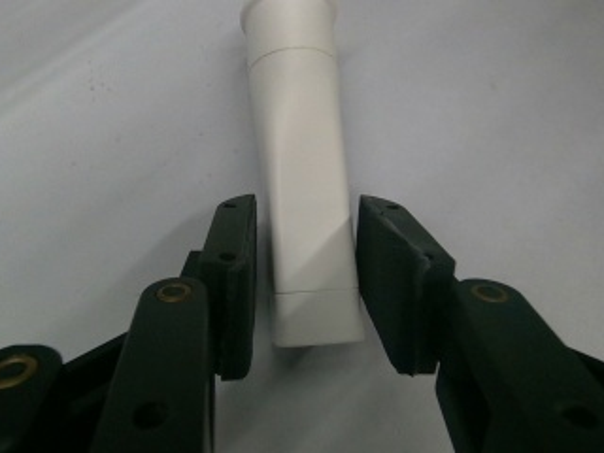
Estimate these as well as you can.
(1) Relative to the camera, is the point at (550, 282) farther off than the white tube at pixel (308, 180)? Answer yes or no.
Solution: Yes
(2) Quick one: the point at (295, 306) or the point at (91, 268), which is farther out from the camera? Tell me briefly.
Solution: Probably the point at (91, 268).
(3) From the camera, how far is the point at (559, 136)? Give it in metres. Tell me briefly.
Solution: Its depth is about 0.133m.
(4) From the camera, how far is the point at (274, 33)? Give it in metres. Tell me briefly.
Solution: It's roughly 0.091m from the lens.
